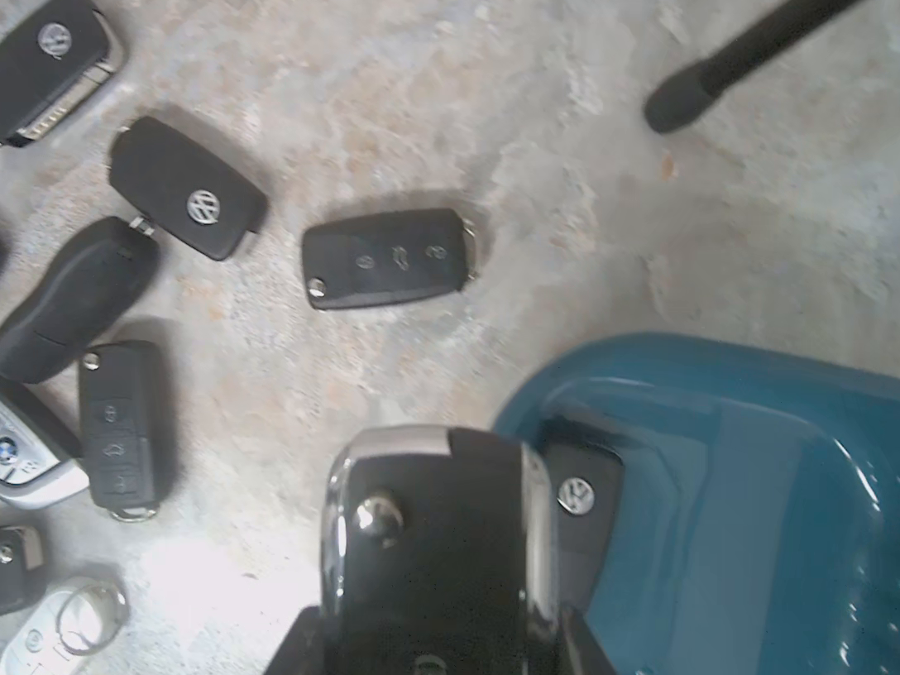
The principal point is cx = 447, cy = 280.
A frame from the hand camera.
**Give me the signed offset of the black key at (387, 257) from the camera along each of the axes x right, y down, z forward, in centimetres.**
(-1.8, -1.8, 21.6)

